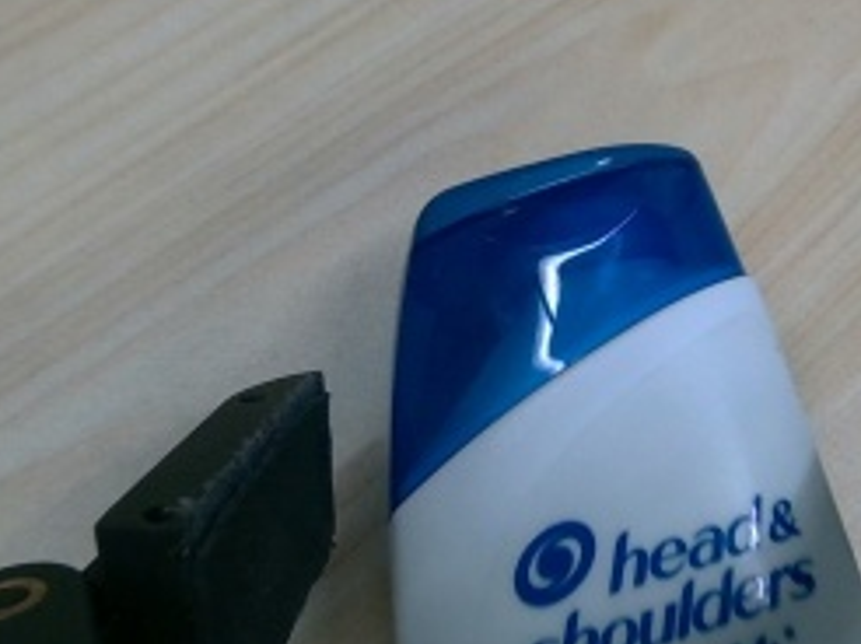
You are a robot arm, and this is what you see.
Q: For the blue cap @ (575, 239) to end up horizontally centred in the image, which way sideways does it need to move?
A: left
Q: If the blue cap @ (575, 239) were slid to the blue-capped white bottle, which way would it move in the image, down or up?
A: down
